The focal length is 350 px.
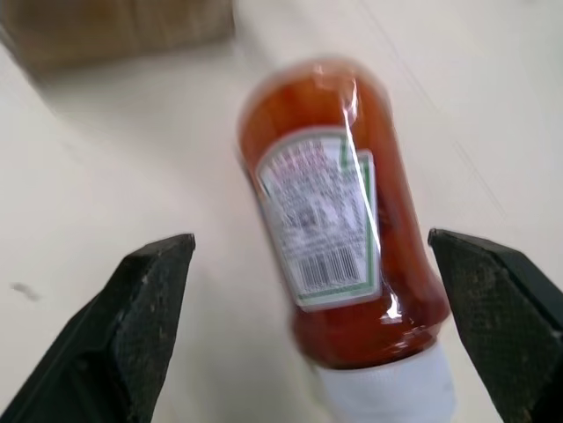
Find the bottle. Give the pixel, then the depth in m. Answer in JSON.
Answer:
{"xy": [339, 239], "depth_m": 0.125}

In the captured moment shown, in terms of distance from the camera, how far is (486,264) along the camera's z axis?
0.07 m

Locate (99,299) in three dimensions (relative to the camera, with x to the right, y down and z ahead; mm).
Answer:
(-33, 16, 66)

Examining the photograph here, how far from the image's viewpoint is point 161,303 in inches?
3.06

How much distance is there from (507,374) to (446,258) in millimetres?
31

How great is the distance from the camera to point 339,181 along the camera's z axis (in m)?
0.13

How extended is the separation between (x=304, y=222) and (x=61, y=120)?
120mm

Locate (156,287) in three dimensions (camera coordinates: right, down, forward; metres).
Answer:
(-0.026, 0.016, 0.075)

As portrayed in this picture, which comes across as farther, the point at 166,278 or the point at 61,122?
the point at 61,122

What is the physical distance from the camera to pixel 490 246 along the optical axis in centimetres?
8.0

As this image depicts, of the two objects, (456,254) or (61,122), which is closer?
(456,254)

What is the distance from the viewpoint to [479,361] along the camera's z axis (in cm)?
7.8

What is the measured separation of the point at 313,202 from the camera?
0.13 m

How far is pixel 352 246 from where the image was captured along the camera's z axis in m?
0.12

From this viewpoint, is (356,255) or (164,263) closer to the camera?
(164,263)

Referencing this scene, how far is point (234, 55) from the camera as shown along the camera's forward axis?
0.20 m

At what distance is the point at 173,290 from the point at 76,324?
27mm
